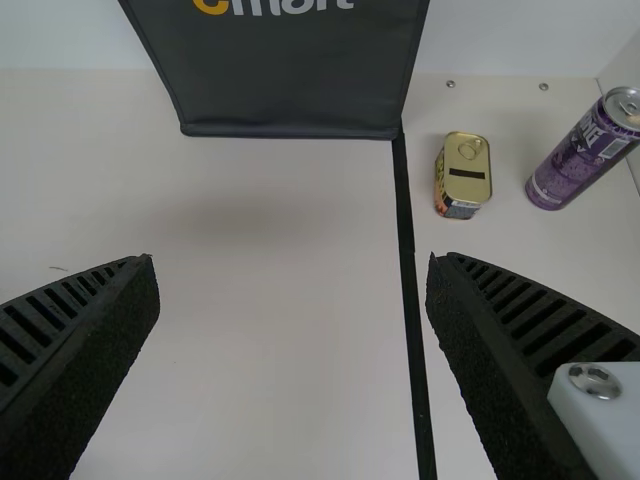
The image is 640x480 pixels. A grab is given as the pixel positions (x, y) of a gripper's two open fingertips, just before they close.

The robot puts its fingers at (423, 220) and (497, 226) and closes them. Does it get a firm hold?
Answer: No

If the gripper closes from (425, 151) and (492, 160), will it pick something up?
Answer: Yes

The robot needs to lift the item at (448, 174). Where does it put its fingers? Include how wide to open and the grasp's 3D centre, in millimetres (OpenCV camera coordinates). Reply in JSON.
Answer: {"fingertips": [[423, 180], [490, 214]], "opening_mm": 90, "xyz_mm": [167, -52, 482]}

